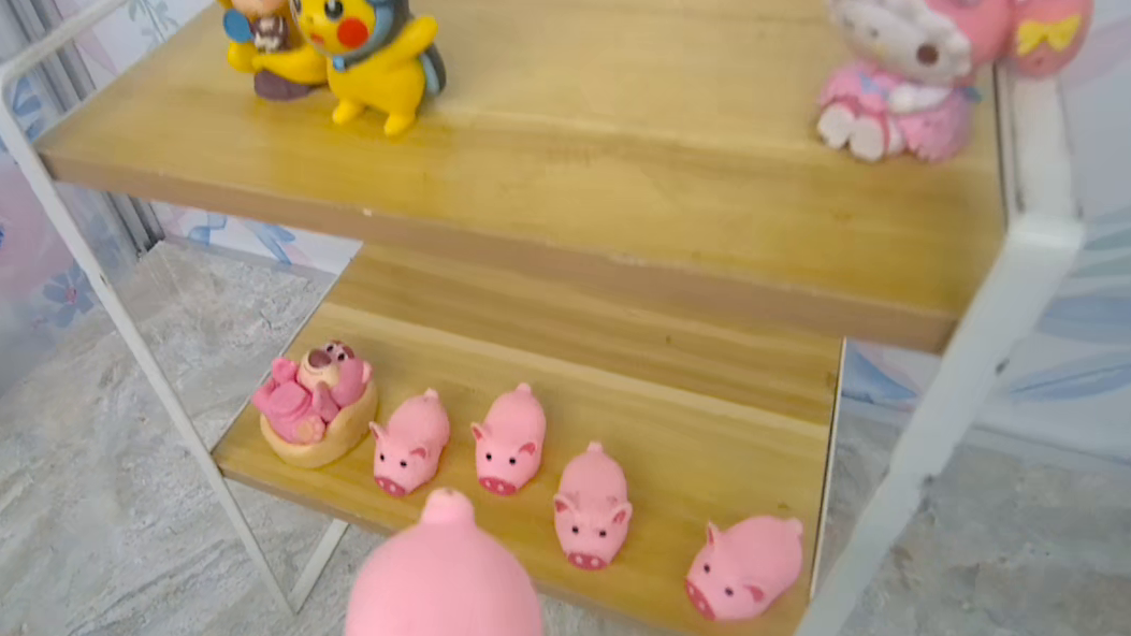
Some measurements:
Can the hand, opened 0.026m, get around the small pink pig near (751, 559)? Answer: No
Checking: how far is the small pink pig near (751, 559) from my camera right now, in m? Round it. Use a full sentence. Answer: The range from the camera to the small pink pig near (751, 559) is 0.28m.
